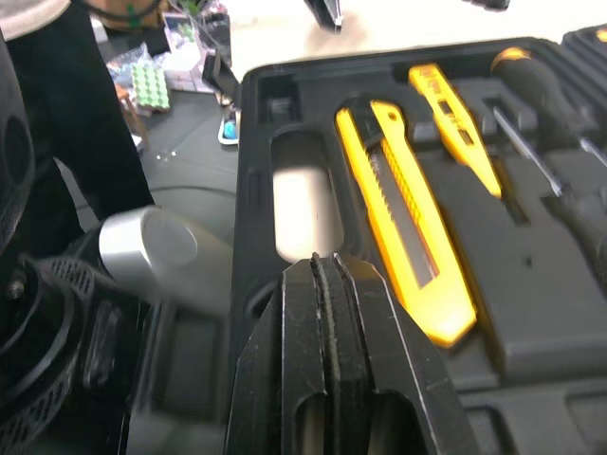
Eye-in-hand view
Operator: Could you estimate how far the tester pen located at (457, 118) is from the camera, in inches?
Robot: The camera is 7.3 inches from the tester pen located at (457, 118).
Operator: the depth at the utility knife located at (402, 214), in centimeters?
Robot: Looks like 14.8 centimeters.
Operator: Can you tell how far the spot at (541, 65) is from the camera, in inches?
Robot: The spot at (541, 65) sits about 8.0 inches away.
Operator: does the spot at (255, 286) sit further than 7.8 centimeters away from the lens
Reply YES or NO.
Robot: YES.
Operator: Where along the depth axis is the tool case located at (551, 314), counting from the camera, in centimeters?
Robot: That's 11.4 centimeters.
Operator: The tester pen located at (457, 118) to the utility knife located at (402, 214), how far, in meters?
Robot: Approximately 0.071 meters.
